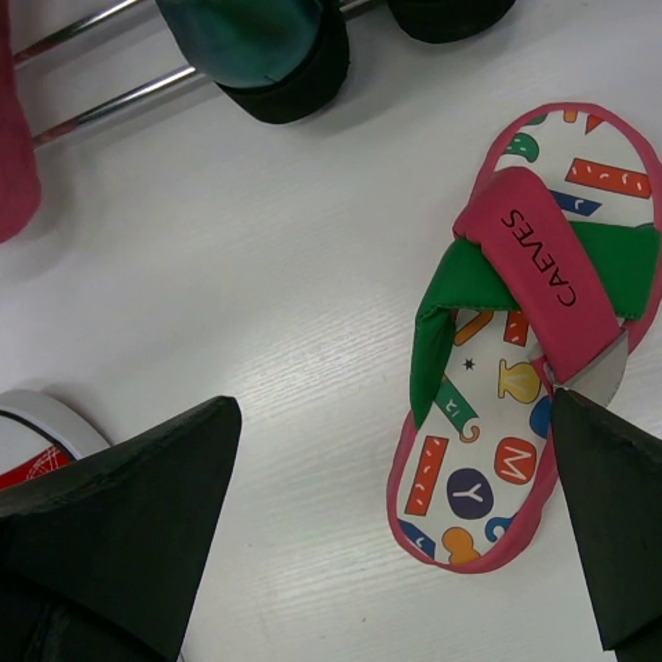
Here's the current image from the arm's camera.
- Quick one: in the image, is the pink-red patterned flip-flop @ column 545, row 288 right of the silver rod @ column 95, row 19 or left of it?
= right
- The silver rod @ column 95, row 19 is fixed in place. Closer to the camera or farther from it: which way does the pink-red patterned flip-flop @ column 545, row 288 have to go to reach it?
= farther
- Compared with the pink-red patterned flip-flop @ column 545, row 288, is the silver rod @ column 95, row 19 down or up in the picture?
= up
